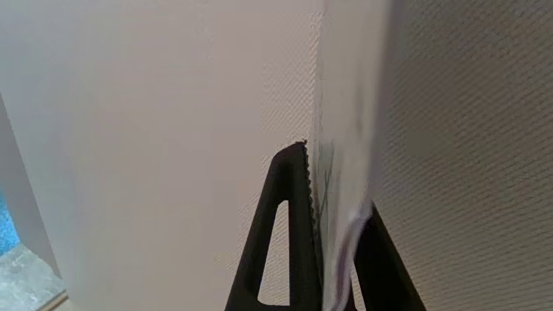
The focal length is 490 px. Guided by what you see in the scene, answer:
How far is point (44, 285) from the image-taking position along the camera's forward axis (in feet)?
3.68

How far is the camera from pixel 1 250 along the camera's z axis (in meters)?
1.21

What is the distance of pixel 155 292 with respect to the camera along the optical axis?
441 mm

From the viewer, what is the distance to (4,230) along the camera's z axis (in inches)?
50.10

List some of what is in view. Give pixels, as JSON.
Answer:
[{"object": "card", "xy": [355, 65]}]

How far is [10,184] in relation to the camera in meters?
1.05
